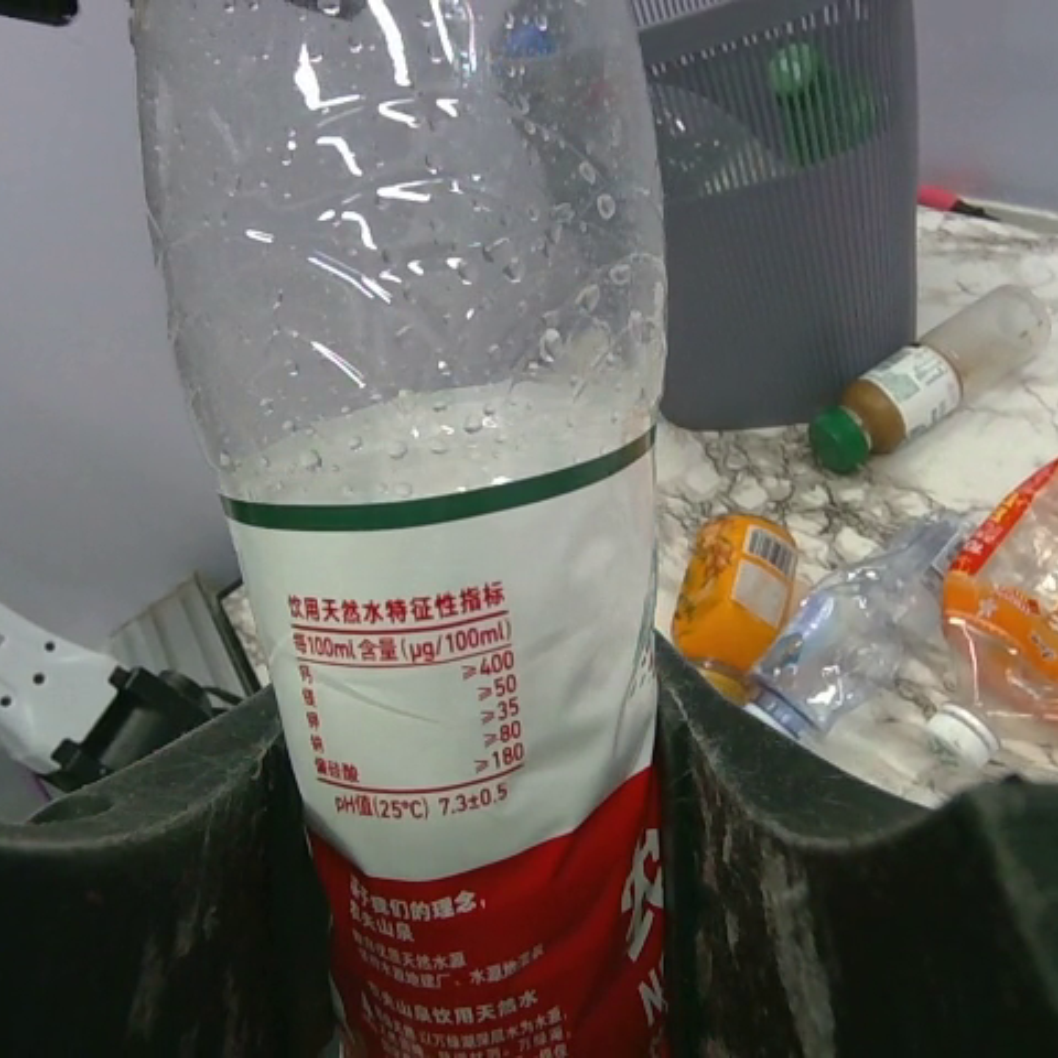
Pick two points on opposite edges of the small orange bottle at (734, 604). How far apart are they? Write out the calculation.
Physical size ≈ 6.4 cm
Edge pixels: (681, 588), (786, 621)
Apparent size = sqrt((786 - 681)^2 + (621 - 588)^2) = 110 px
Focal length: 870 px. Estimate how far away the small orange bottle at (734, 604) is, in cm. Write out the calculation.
Depth = focal length * physical size / apparent size = 870 * 6.4 / 110 = 50.6 cm
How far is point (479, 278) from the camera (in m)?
0.07
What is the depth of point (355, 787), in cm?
8.3
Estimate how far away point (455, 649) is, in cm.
7.8
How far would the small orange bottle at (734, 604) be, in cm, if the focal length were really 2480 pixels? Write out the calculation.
Depth = focal length * physical size / apparent size = 2480 * 6.4 / 110 = 144.3 cm
